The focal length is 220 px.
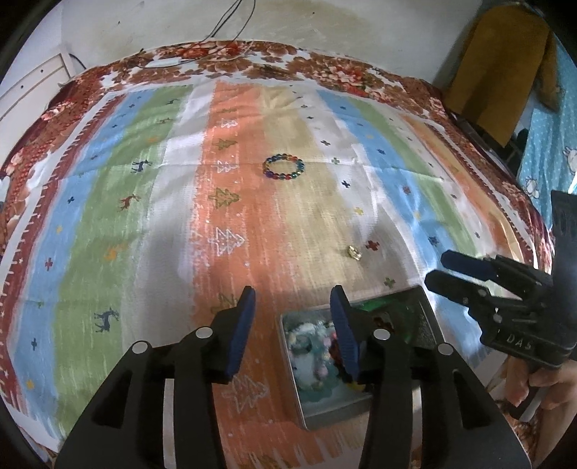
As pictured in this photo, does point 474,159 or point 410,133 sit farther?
point 474,159

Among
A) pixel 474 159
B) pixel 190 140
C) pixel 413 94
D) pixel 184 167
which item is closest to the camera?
pixel 184 167

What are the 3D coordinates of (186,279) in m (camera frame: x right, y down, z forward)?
(-0.108, 0.042, 0.207)

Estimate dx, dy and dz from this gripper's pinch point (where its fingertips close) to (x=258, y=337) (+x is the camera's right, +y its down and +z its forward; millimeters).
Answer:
(-33, 60, 66)

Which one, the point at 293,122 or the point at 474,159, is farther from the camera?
the point at 474,159

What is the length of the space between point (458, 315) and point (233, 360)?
0.327 meters

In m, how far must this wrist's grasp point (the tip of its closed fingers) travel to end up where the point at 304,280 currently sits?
0.112

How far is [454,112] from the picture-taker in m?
0.811

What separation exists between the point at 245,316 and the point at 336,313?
0.043 m

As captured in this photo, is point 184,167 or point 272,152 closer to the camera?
point 184,167

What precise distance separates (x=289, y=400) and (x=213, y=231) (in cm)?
20.0

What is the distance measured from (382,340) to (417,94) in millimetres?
1217

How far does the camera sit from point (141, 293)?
0.184 metres

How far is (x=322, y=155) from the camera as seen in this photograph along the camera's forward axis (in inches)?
14.85

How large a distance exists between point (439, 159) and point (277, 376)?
0.706m

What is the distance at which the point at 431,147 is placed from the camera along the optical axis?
0.585 meters

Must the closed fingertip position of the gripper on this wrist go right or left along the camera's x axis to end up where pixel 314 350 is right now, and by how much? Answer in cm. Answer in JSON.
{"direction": "right", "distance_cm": 2.1}

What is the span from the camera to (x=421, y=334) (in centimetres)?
17.3

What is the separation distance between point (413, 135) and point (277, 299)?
68.4cm

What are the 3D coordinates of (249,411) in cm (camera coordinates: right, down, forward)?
(-3.8, 15.3, 14.9)

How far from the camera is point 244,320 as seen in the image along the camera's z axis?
0.093 metres

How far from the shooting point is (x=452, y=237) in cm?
34.4

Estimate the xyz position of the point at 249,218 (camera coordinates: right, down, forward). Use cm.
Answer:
(-5.4, -2.5, 27.3)

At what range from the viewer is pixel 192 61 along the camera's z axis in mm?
569

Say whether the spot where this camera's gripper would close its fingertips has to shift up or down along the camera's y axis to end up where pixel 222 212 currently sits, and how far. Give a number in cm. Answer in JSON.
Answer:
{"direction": "up", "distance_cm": 6.8}

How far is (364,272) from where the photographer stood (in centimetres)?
26.4

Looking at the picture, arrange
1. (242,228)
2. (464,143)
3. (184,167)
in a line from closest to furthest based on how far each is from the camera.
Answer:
(242,228)
(184,167)
(464,143)
